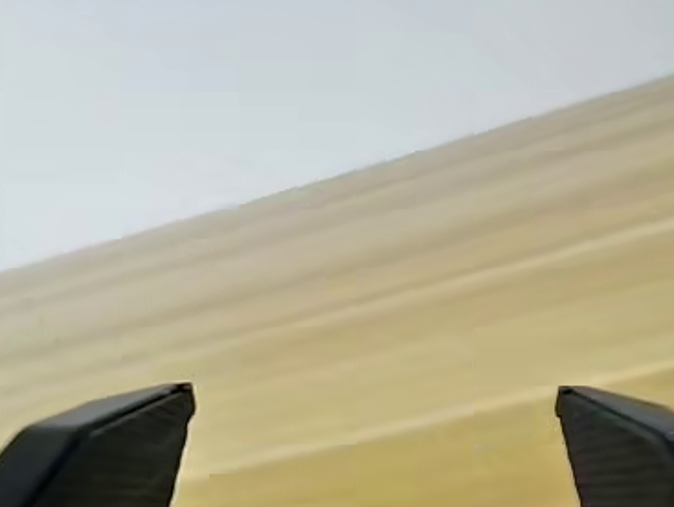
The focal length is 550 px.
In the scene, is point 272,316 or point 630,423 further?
point 272,316

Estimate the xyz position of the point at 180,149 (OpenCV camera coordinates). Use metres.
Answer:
(-0.151, -0.098, 0.571)

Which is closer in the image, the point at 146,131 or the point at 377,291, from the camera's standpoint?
the point at 377,291

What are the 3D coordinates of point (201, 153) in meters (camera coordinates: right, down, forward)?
(-0.132, -0.096, 0.573)

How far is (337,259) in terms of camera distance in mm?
399

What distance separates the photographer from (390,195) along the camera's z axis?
512 millimetres

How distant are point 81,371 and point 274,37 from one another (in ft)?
1.11

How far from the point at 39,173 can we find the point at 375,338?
17.89 inches

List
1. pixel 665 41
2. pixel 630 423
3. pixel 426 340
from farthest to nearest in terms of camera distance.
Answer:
pixel 665 41, pixel 426 340, pixel 630 423

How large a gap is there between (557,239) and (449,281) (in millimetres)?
70

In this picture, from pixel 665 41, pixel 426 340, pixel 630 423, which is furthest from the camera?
pixel 665 41

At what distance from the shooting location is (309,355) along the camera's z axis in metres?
0.28

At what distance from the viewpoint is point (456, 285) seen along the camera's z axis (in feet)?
1.00

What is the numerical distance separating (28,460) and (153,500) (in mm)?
26

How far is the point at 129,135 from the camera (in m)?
0.57

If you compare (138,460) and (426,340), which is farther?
(426,340)

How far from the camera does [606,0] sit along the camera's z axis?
1.713ft

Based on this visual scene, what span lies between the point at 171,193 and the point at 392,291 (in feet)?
1.12

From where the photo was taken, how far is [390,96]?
0.55 meters

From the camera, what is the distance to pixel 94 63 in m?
0.55

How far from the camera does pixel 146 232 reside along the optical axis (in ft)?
2.05

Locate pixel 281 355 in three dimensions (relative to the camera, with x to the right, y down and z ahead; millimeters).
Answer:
(-29, 53, 285)

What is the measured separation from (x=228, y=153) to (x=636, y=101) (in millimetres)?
390
